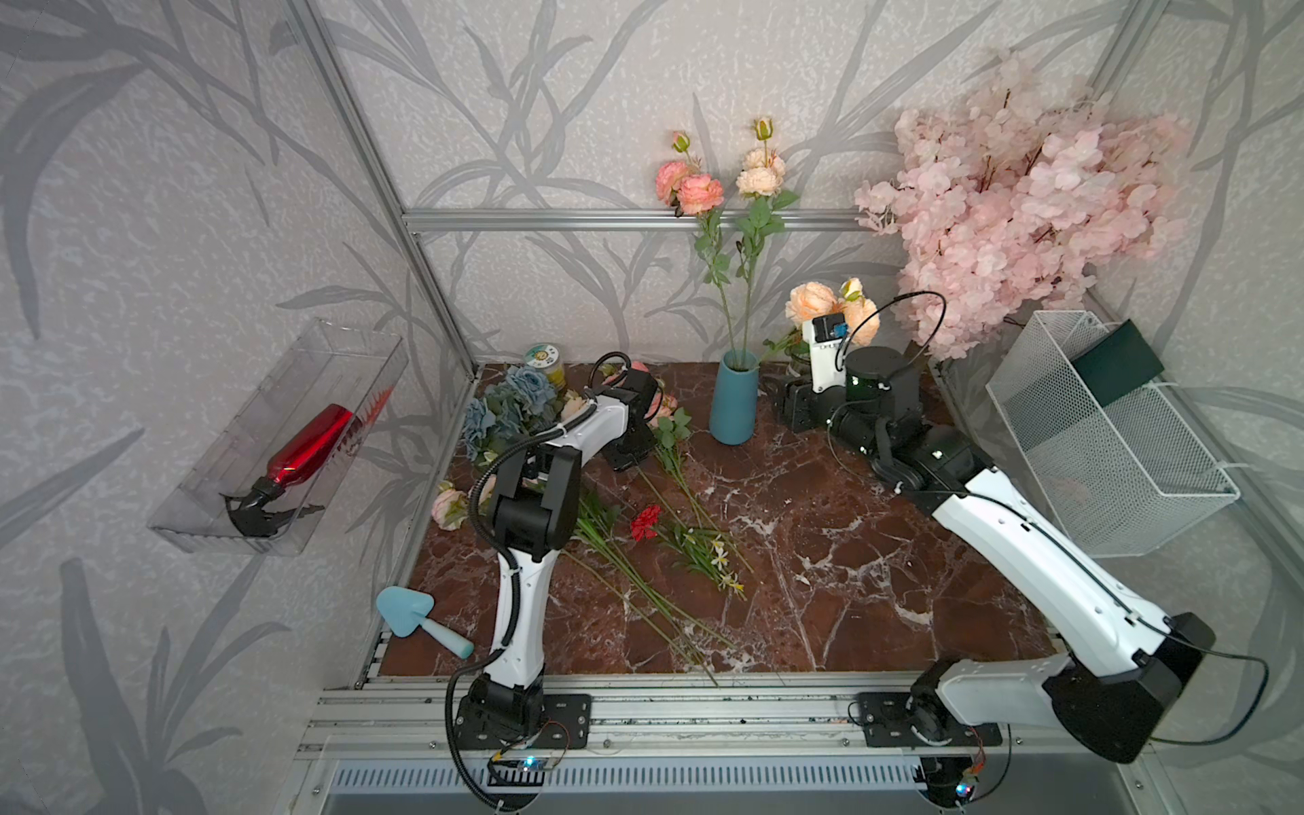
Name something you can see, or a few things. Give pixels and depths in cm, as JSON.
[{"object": "pink cherry blossom tree", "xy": [1002, 196], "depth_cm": 74.2}]
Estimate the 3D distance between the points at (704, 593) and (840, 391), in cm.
47.0
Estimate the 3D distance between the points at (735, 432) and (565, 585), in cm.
45.8
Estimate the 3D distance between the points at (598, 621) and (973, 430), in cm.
93.0
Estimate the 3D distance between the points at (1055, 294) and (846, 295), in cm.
41.7
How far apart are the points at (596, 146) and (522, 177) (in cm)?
15.2
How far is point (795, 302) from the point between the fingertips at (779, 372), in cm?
11.8
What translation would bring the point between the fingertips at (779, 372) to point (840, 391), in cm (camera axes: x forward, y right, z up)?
-11.0, 5.3, -3.1
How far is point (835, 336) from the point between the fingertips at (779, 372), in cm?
13.4
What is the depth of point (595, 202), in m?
0.955
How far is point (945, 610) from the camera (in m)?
0.865
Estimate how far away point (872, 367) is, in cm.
50.8
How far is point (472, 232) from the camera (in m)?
0.999
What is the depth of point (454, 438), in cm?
112.8
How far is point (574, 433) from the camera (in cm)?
65.3
